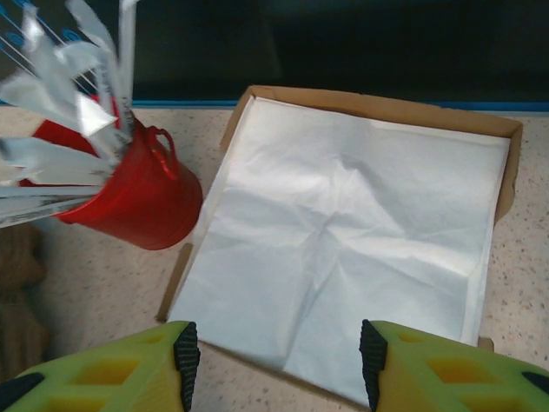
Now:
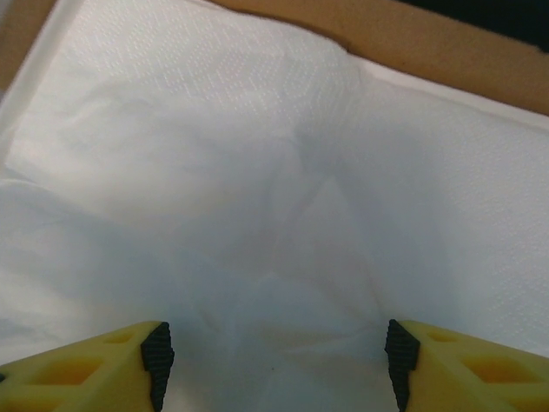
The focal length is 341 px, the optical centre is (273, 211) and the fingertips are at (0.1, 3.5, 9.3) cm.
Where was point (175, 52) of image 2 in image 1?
[288, 129]
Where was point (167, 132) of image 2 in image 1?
[287, 161]
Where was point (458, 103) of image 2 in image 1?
[414, 132]
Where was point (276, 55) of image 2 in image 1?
[330, 124]
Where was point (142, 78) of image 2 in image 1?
[276, 141]
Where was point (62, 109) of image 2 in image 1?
[247, 158]
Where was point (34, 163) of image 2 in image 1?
[237, 180]
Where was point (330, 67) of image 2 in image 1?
[354, 126]
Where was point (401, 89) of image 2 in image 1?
[388, 130]
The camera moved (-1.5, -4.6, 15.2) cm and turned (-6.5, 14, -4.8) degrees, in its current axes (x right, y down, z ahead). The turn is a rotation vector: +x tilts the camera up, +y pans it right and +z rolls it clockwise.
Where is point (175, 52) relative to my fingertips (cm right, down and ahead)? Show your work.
In image 1: (288, 129)
Lens distortion: small
With the camera's turn undone = (288, 129) rotated by (6.5, -14, 4.8) degrees = (212, 83)
Shift in x = 212 - 175 = 37 px
Pixels from centre = 212 - 273 = -61 px
Depth = (focal length * move right - pixels from centre * move ahead) / shift = (341 * (-1.5) - (-61) * 15.2) / 37 = (-511.5 - (-927.2)) / 37 = 415.7 / 37 = 11.2 cm
Right of the camera = (x - centre x) * depth / focal length = (175 - 273) * 11.2 / 341 = -3.2 cm
Down from the camera = (y - centre y) * depth / focal length = (52 - 211) * 11.2 / 341 = -5.2 cm
From the fingertips = (right, down, depth) - fingertips = (-3.2, -5.2, 11.2) - (0.1, 3.5, 9.3) = (-3.3, -8.7, 1.9) cm
Between the fingers? no
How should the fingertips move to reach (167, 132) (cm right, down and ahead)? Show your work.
In image 1: (287, 161)
Lens distortion: small
With the camera's turn undone = (287, 161) rotated by (6.5, -14, 4.8) degrees = (208, 117)
Shift in x = 208 - 167 = 41 px
Pixels from centre = 208 - 273 = -65 px
Depth = (focal length * move right - pixels from centre * move ahead) / shift = (341 * (-1.5) - (-65) * 15.2) / 41 = (-511.5 - (-988)) / 41 = 476.5 / 41 = 11.6 cm
Right of the camera = (x - centre x) * depth / focal length = (167 - 273) * 11.6 / 341 = -3.6 cm
Down from the camera = (y - centre y) * depth / focal length = (132 - 211) * 11.6 / 341 = -2.7 cm
From the fingertips = (right, down, depth) - fingertips = (-3.6, -2.7, 11.6) - (0.1, 3.5, 9.3) = (-3.7, -6.2, 2.3) cm
Between the fingers? no
